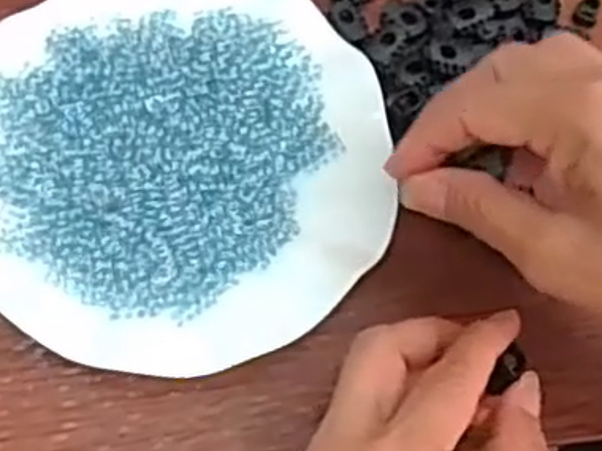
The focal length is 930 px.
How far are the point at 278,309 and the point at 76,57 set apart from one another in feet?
0.456

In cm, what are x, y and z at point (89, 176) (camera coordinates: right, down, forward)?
(-8.8, -2.0, 37.9)

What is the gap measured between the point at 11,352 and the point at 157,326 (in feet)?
0.233

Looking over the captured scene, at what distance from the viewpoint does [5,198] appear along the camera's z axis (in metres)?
0.376

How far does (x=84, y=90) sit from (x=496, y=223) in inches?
7.01

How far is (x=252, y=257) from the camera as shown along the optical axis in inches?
15.12

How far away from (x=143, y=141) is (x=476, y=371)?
0.517 feet

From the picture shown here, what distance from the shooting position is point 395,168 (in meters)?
0.360

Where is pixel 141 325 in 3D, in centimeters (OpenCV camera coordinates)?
(-6.3, 3.9, 36.8)

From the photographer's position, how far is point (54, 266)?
0.370 metres

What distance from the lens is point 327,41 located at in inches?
16.07

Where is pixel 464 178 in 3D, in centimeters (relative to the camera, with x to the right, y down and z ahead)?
(5.7, -1.7, 34.3)

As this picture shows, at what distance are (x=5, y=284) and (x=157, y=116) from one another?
0.306ft

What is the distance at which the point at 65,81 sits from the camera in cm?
39.3

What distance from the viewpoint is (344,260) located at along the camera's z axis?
38.4 cm

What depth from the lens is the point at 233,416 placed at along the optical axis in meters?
0.384

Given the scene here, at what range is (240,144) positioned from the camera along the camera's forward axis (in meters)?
0.388

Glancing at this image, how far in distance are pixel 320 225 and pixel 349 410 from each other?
0.088 metres
